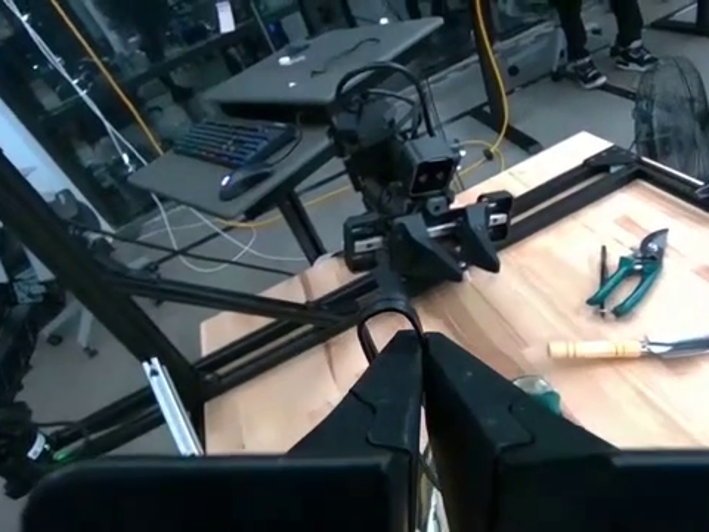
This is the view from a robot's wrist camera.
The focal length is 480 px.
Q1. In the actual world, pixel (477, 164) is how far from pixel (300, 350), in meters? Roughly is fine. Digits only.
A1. 2.10

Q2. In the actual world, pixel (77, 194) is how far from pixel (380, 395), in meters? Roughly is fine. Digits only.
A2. 3.61

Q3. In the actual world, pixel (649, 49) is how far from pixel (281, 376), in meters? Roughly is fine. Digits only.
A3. 3.27

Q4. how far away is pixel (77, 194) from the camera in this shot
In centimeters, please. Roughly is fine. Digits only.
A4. 317

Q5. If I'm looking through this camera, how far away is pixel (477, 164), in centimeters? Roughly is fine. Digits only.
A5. 254

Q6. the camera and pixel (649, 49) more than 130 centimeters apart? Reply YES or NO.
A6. YES.

